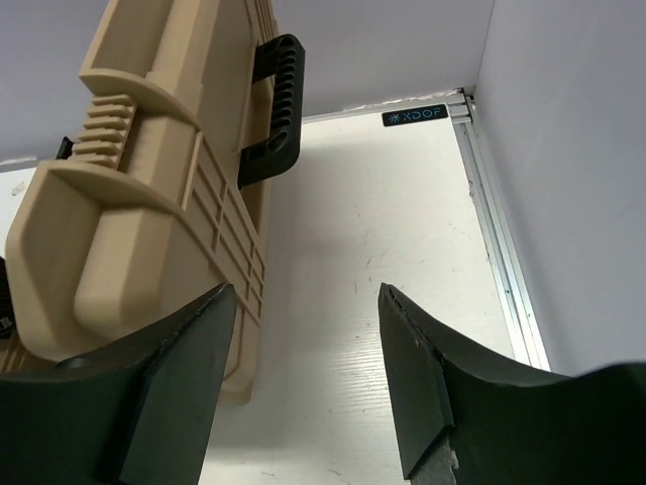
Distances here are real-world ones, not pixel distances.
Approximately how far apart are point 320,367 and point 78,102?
2.086 ft

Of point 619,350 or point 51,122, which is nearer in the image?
point 619,350

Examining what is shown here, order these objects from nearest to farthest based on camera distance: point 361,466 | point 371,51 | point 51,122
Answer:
point 361,466
point 371,51
point 51,122

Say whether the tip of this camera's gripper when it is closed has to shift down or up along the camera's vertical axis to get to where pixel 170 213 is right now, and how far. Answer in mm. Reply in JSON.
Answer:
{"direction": "up", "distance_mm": 32}

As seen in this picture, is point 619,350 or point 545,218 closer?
point 619,350

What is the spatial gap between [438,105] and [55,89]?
2.198ft

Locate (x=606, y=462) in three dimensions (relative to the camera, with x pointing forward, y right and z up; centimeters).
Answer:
(3.7, 2.7, -2.0)

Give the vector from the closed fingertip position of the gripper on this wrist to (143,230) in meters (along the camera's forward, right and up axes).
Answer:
(0.013, -0.067, 0.024)

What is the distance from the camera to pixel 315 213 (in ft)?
2.050

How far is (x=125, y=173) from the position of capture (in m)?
0.168

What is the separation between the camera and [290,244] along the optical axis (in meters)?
0.607

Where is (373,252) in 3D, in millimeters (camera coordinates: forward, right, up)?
(578, 74, -5)

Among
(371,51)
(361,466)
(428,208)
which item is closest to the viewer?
(361,466)

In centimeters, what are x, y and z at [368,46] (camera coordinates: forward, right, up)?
(63.3, 7.4, 32.4)

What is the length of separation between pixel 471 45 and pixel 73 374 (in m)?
0.730

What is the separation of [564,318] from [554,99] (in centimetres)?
25.3

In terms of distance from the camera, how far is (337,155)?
0.672 metres

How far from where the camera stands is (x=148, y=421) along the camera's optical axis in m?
0.077

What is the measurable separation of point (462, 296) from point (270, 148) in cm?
36.2

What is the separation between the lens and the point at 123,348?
0.085 m

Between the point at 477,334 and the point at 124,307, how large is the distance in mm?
454

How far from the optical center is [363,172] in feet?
2.125

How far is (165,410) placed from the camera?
85 mm

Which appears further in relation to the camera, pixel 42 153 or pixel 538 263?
pixel 42 153

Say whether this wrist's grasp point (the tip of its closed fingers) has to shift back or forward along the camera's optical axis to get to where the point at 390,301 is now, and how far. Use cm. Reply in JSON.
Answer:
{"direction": "back", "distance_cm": 2.1}

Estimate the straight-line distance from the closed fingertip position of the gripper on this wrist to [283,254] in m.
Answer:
0.455

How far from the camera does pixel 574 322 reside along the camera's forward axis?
44.5 centimetres
